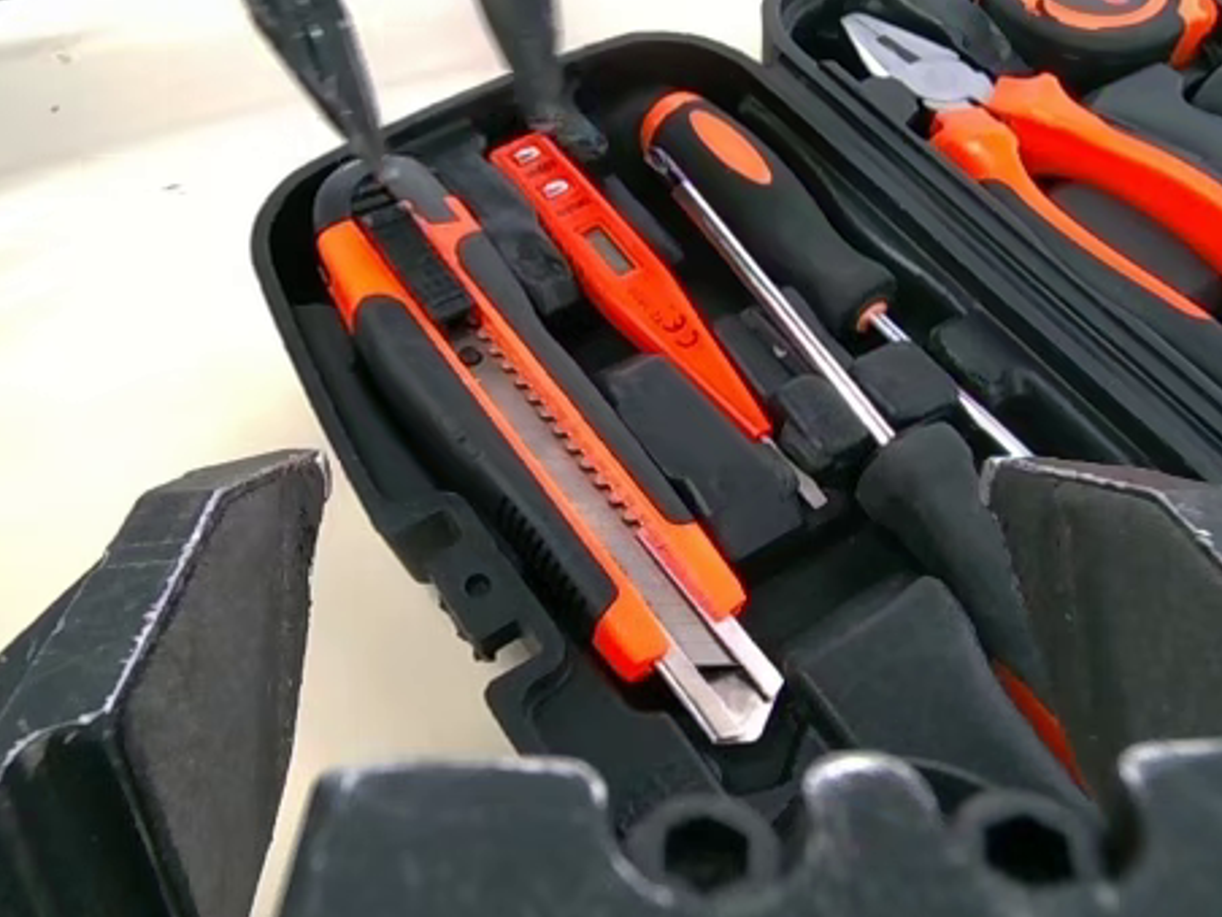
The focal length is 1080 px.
| viewer distance to the orange utility knife at (523, 461) (inches) | 8.4 |
| pixel of the slim orange tester screwdriver | (604, 269) |
